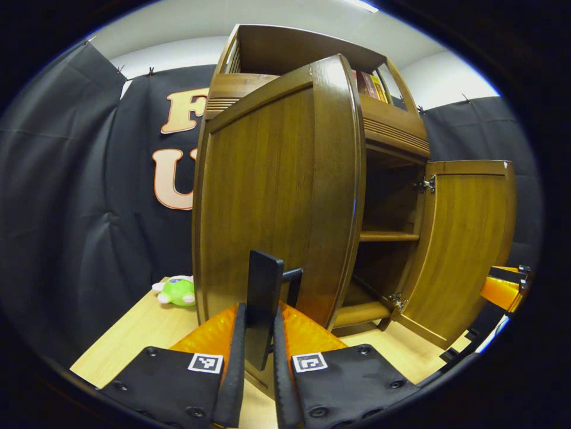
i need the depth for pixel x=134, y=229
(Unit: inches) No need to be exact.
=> approximately 22 inches
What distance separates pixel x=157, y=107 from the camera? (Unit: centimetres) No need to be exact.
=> approximately 50 centimetres
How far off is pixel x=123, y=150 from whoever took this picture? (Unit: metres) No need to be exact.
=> approximately 0.50 metres
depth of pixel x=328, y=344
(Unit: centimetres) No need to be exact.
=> approximately 7 centimetres
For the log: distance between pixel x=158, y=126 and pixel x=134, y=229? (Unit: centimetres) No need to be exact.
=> approximately 47 centimetres
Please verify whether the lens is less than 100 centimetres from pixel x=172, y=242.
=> yes
